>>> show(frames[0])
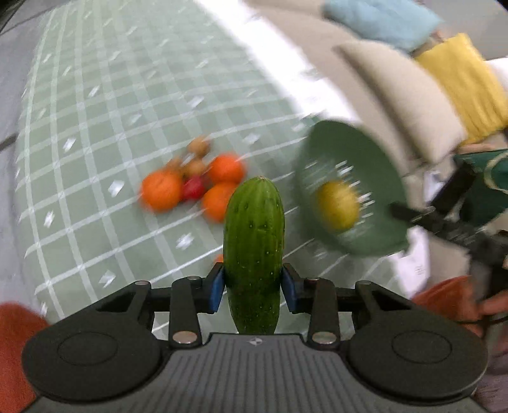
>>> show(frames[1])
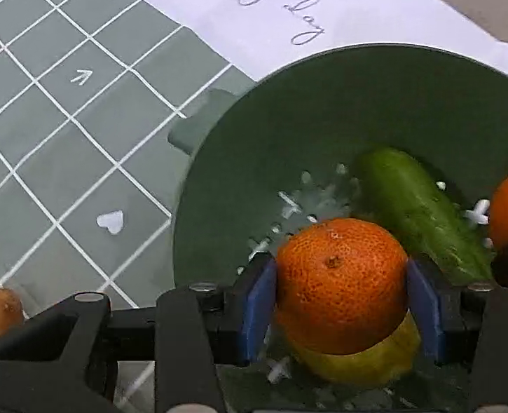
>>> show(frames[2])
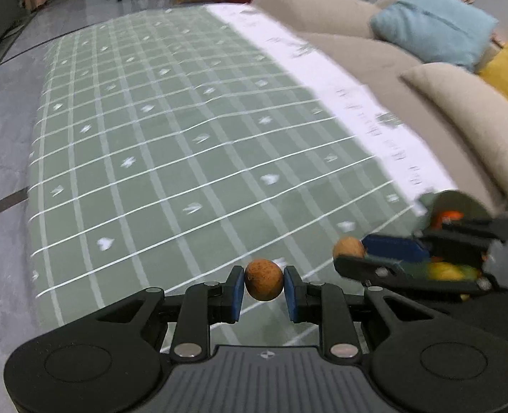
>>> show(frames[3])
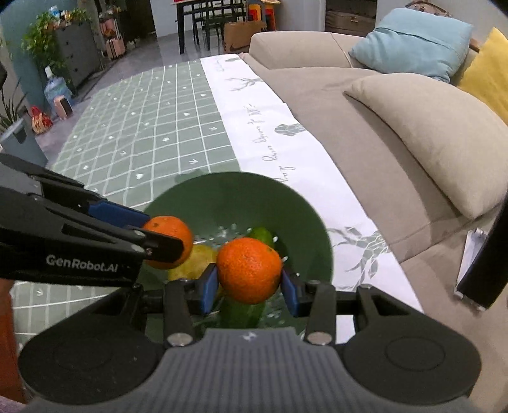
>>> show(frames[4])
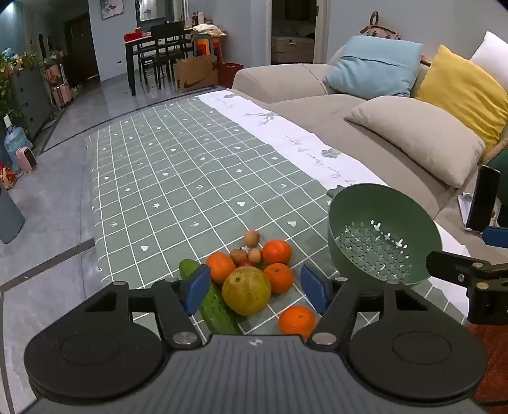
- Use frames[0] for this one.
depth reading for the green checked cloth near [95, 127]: 25.4 cm
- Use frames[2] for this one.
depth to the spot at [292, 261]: 26.4 cm
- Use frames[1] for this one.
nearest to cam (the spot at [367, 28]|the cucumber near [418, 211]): The cucumber near [418, 211]
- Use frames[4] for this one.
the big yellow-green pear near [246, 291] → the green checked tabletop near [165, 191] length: 31.5 cm
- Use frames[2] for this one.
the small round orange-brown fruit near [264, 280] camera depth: 14.3 cm
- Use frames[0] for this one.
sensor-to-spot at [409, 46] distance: 62.4 cm
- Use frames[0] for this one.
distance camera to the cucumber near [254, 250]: 11.1 cm
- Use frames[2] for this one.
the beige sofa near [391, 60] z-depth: 62.3 cm
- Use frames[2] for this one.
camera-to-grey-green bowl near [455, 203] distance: 26.1 cm
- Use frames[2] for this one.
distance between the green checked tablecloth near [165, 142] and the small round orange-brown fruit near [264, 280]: 24.7 cm
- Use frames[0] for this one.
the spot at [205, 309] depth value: 9.6 cm
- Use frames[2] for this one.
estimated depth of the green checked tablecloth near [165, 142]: 32.2 cm
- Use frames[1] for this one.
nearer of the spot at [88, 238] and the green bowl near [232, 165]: The green bowl near [232, 165]
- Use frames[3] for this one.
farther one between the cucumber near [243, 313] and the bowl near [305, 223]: The bowl
